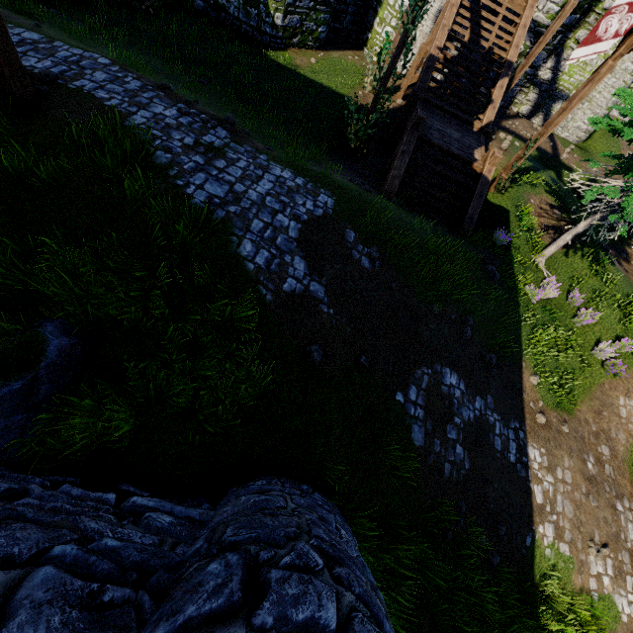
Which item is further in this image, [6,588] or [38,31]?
[38,31]

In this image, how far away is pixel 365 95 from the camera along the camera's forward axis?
16.3 metres

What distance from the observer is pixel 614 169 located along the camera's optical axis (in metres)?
10.7

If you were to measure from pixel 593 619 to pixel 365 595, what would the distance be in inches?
384

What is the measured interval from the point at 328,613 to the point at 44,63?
10.5 meters

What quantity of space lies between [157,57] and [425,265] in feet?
43.1

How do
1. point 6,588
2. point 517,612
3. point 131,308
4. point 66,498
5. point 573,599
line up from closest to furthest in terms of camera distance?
point 6,588 → point 66,498 → point 131,308 → point 517,612 → point 573,599

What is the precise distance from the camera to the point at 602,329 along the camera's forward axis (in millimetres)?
11914

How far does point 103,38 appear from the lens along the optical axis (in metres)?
11.5

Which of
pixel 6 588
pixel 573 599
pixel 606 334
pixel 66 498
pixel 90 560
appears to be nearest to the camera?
pixel 6 588

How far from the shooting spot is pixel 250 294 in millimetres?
5477

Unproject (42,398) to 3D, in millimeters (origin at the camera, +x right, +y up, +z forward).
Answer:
(-3128, -930, 3607)

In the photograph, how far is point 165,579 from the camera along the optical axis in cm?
199

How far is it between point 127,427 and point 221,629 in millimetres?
3014

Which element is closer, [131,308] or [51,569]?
[51,569]

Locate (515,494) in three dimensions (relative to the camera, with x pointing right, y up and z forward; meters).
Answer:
(4.98, -4.43, 7.91)

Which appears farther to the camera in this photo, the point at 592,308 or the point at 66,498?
the point at 592,308

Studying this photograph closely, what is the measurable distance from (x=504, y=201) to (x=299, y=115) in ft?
30.2

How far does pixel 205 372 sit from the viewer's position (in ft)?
14.9

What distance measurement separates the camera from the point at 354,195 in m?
8.25

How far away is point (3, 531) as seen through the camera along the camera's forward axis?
6.43ft

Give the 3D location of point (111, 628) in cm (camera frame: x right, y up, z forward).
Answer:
(-100, -153, 155)

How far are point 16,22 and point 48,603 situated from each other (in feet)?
41.0
